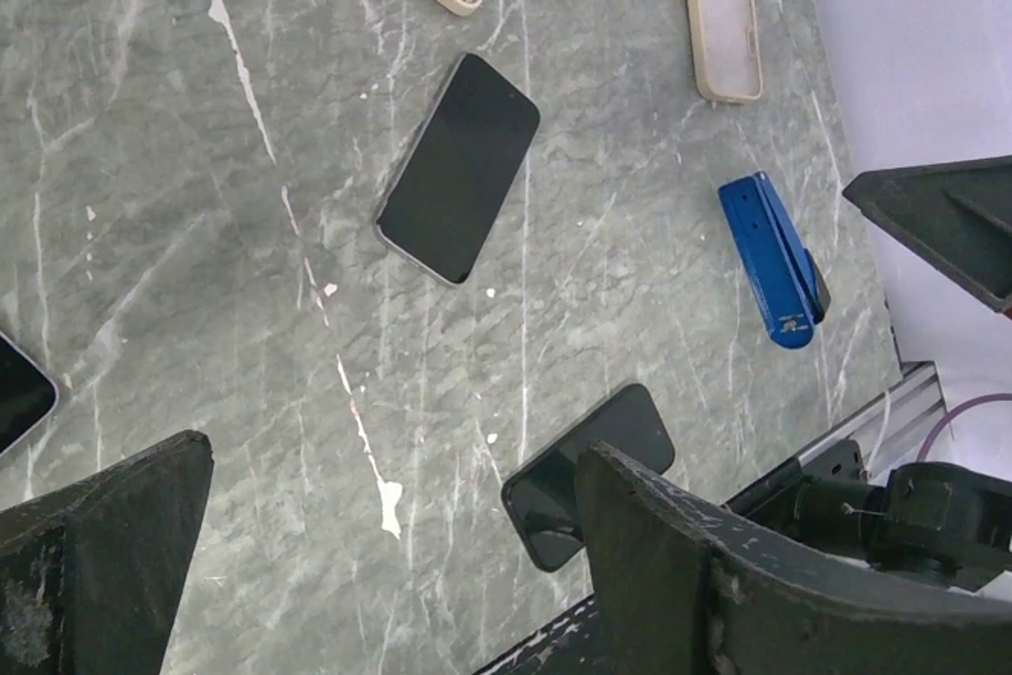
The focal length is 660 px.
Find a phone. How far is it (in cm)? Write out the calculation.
Location: (448, 194)
Opposite edges: (415, 143), (506, 192)
Apparent size = √((506 − 415)² + (192 − 143)²) = 103 px
True size ≈ 7.0 cm
Distance from the camera = focal length × true size ÷ apparent size = 660 × 7.0 ÷ 103 = 44.9 cm
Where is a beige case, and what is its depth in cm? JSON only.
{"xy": [735, 34], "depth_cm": 58.1}
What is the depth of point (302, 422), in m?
0.368
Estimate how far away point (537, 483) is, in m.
0.440
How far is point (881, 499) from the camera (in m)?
0.520
